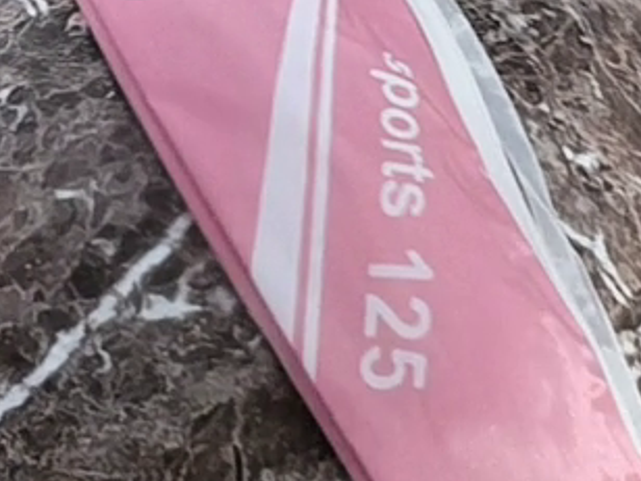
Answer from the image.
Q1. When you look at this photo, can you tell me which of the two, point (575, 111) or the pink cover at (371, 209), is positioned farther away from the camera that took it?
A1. It would be point (575, 111).

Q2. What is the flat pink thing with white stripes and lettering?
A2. A pink packet or cover

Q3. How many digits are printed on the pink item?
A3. Three

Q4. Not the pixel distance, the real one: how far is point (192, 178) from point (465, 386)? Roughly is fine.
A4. Best guess: 4 inches.

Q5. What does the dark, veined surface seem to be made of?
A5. It seems to be made of marble or a marble-look material.

